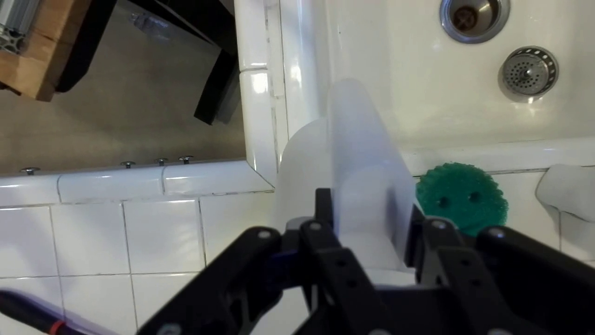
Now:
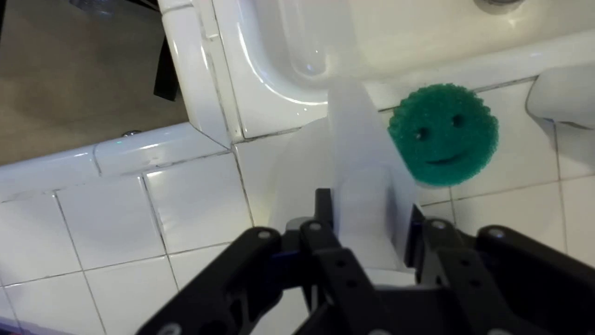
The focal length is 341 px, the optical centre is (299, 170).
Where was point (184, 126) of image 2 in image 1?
[241, 164]
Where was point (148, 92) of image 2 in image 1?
[188, 114]
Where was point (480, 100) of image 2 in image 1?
[495, 184]
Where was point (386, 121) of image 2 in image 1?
[414, 186]
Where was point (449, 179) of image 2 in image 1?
hidden
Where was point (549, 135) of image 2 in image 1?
[554, 220]
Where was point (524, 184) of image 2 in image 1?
hidden
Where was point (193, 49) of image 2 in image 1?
[260, 103]
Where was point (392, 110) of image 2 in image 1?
[420, 177]
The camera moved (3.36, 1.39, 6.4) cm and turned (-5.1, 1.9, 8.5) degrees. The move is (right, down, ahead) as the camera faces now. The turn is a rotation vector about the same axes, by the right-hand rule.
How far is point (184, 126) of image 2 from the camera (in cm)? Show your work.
Match in image 1: (241, 164)
Lens distortion: small
Without the rotation = (241, 164) rotated by (5.1, -1.9, -8.5) degrees = (227, 143)
Disparity in x = 227 − 184 = 43 px
Pixels from centre = 227 − 299 = -72 px
Depth = (focal length × move right − pixels from centre × move ahead) / disparity = (341 × 3.36 − (-72) × 6.4) / 43 = (1145.76 − (-460.8)) / 43 = 1606.56 / 43 = 37.4 cm
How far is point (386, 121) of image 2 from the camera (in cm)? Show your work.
Match in image 1: (414, 186)
Lens distortion: small
Without the rotation = (414, 186) rotated by (5.1, -1.9, -8.5) degrees = (401, 140)
Disparity in y = 140 − 121 = 19 px
Pixels from centre = 140 − 170 = -30 px
Depth = (focal length × move down − pixels from centre × move ahead) / disparity = (341 × 1.39 − (-30) × 6.4) / 19 = (473.99 − (-192)) / 19 = 665.99 / 19 = 35.1 cm
